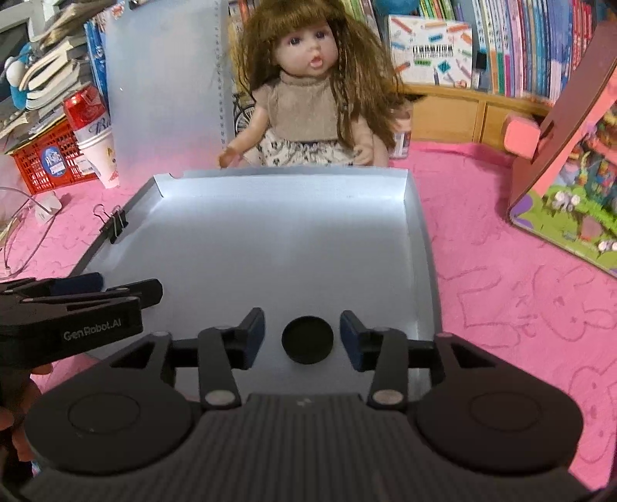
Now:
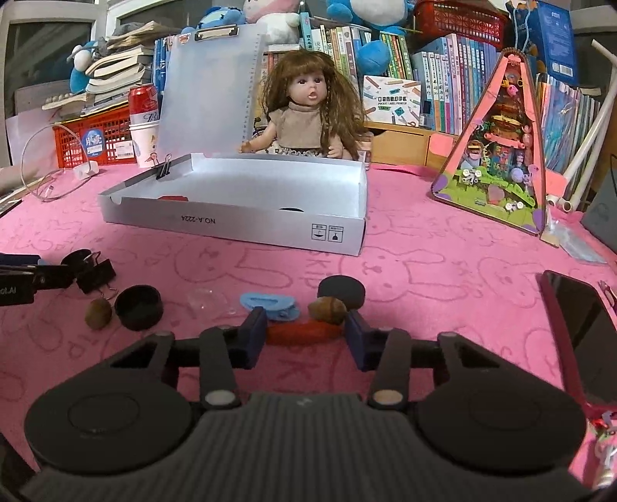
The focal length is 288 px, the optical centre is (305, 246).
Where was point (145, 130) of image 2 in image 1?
[96, 146]
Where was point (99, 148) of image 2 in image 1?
[61, 166]
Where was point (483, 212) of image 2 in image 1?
[570, 249]
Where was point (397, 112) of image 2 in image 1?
[441, 68]
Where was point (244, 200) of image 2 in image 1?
[234, 284]
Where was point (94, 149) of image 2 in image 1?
[57, 168]
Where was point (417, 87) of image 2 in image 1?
[467, 32]
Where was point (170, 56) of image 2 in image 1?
[106, 38]
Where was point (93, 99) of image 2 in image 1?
[36, 116]
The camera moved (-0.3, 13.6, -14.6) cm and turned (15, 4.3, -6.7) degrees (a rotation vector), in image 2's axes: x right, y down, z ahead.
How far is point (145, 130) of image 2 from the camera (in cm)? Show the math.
Same point in image 1: (96, 146)
Lens distortion: too large to triangulate
Depth by eye: about 49.9 cm
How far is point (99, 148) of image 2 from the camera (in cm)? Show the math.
Same point in image 1: (61, 166)
Lens distortion: too large to triangulate
Depth by eye: about 58.4 cm
